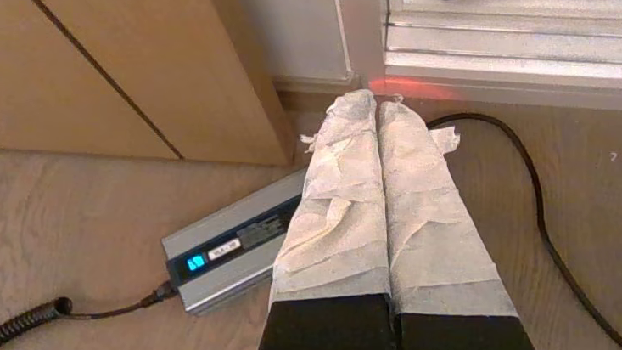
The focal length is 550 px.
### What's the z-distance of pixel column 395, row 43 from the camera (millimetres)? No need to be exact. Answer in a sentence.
Measured from the camera, pixel column 395, row 43 is 768 mm away.

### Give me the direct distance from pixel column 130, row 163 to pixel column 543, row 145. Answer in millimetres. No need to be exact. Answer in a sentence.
The straight-line distance between pixel column 130, row 163 and pixel column 543, row 145 is 603 mm.

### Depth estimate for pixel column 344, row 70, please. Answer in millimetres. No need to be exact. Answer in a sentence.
The distance from the camera to pixel column 344, row 70 is 750 mm.

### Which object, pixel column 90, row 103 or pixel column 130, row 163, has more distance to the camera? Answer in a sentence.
Of pixel column 90, row 103 and pixel column 130, row 163, the more remote from the camera is pixel column 130, row 163.

